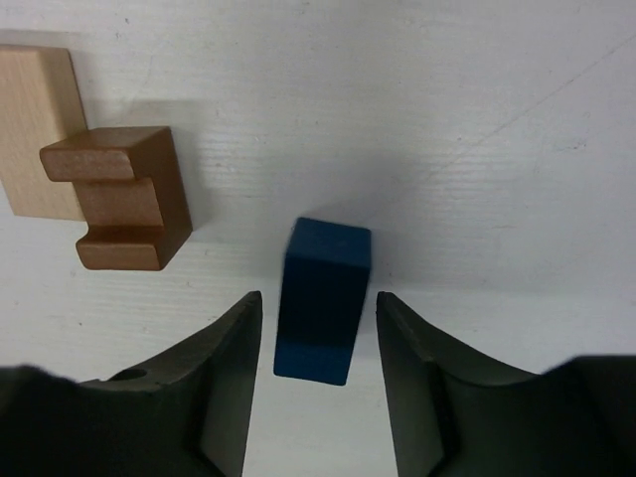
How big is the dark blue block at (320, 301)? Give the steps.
Actual size ≈ 5.8 cm
Endpoints: (308, 378), (334, 223)
Size in pixels = √((334 − 308)² + (378 − 223)²) = 157 px
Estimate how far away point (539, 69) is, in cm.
11.4
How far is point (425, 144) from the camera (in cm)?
13.1
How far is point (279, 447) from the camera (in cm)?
22.4
